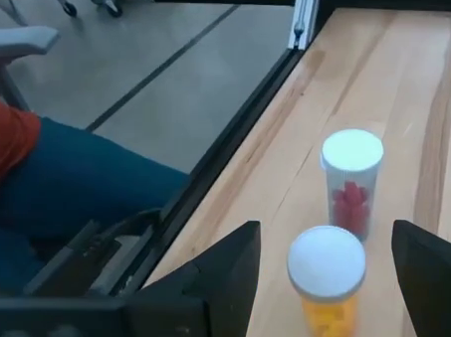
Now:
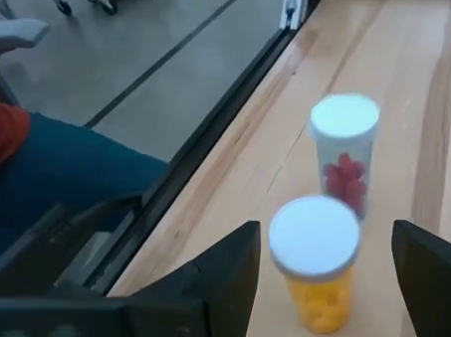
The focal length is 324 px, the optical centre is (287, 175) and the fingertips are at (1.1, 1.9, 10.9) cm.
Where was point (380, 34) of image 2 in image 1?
[384, 57]
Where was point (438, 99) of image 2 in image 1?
[437, 125]
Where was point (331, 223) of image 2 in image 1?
[340, 251]
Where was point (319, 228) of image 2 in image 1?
[331, 256]
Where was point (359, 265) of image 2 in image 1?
[364, 288]
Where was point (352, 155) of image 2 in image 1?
[358, 183]
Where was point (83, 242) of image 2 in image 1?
[109, 256]
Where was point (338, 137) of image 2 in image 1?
[346, 170]
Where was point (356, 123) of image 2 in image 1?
[363, 158]
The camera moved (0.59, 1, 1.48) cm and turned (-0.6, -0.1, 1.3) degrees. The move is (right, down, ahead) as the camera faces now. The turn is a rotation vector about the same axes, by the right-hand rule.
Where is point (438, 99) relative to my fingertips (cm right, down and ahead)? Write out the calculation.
Match in image 1: (437, 125)
Lens distortion: small
Without the rotation = (437, 125) rotated by (0.6, 0.1, -1.3) degrees = (437, 118)
Parallax in y = 118 - 99 = 19 px
Pixels from centre = 118 - 175 = -57 px
Depth = (focal length * move down - pixels from centre * move ahead) / parallax = (324 * 1 - (-57) * 1.48) / 19 = (324 - (-84.36)) / 19 = 408.36 / 19 = 21.5 cm
Right of the camera = (x - centre x) * depth / focal length = (438 - 287) * 21.5 / 324 = 10.0 cm
Down from the camera = (y - centre y) * depth / focal length = (99 - 175) * 21.5 / 324 = -5.0 cm
From the fingertips = (right, down, depth) - fingertips = (10.0, -5.0, 21.5) - (1.1, 1.9, 10.9) = (8.9, -6.9, 10.6) cm
Between the fingers? no
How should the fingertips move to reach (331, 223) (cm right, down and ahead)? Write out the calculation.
Match in image 1: (340, 251)
Lens distortion: small
Without the rotation = (340, 251) rotated by (0.6, 0.1, -1.3) degrees = (342, 246)
Parallax in y = 246 - 223 = 23 px
Pixels from centre = 246 - 175 = 71 px
Depth = (focal length * move down - pixels from centre * move ahead) / parallax = (324 * 1 - 71 * 1.48) / 23 = (324 - 105.08) / 23 = 218.92 / 23 = 9.5 cm
Right of the camera = (x - centre x) * depth / focal length = (331 - 287) * 9.5 / 324 = 1.3 cm
Down from the camera = (y - centre y) * depth / focal length = (223 - 175) * 9.5 / 324 = 1.4 cm
From the fingertips = (right, down, depth) - fingertips = (1.3, 1.4, 9.5) - (1.1, 1.9, 10.9) = (0.2, -0.5, -1.4) cm
Between the fingers? yes
